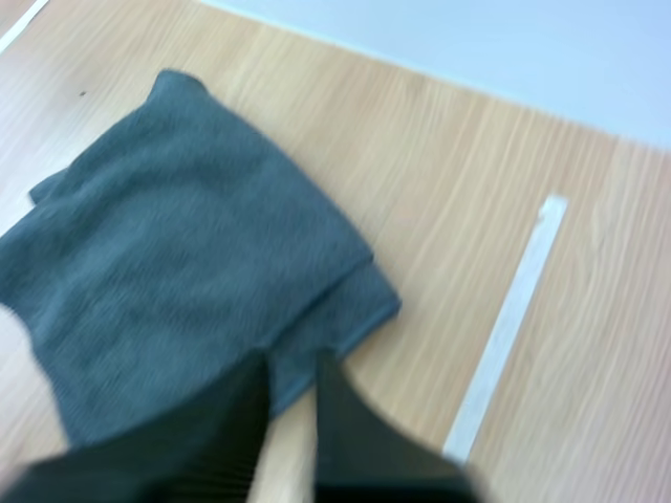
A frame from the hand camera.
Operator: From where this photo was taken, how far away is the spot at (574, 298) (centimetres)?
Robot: 21.7
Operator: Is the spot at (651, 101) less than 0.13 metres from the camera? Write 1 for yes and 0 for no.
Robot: 0
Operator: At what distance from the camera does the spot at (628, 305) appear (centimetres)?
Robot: 21.3
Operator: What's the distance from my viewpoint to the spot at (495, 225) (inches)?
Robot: 9.3
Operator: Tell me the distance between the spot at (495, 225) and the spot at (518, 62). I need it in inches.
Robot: 4.7
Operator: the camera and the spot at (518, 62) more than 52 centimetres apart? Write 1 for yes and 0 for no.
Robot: 0
